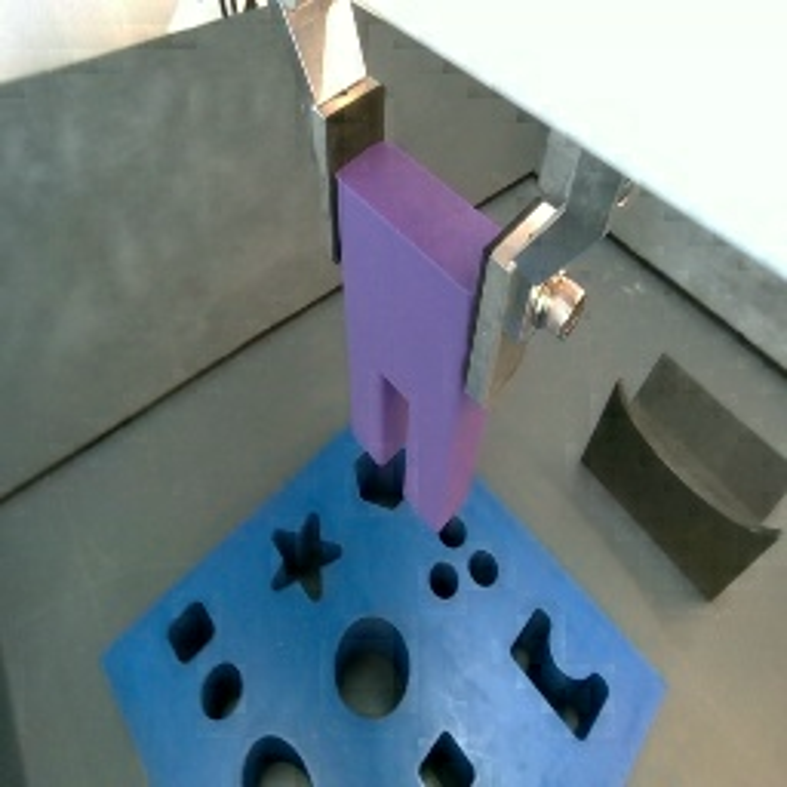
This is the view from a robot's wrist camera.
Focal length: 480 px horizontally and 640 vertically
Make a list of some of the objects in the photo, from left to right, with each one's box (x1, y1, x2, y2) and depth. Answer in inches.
1. blue shape sorter board: [105, 433, 664, 787], 11.3 in
2. dark gray curved block: [581, 357, 787, 599], 15.5 in

